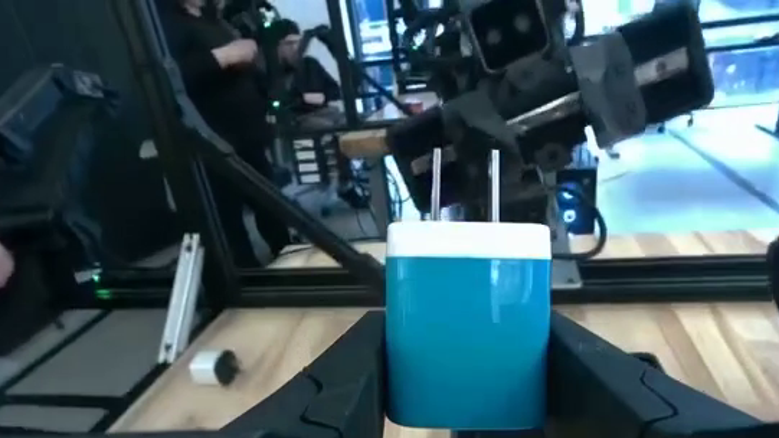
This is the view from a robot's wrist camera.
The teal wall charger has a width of 0.03 m.
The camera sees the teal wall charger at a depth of 0.09 m.
